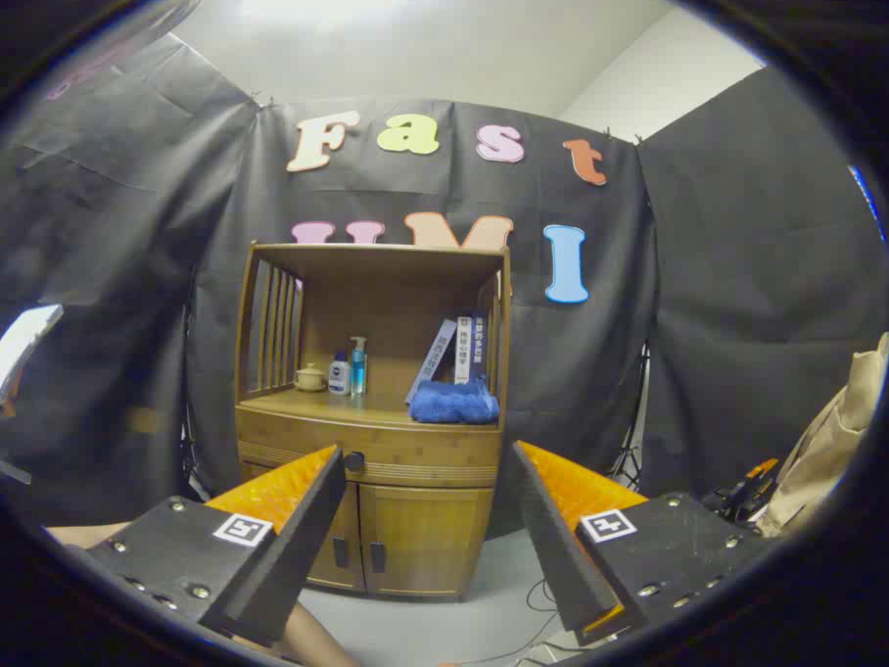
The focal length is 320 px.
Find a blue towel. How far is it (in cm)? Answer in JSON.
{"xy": [455, 404], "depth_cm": 58.7}
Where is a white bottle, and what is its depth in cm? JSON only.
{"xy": [338, 371], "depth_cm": 85.7}
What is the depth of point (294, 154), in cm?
96.1
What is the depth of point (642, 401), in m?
1.03
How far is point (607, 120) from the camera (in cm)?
115.8
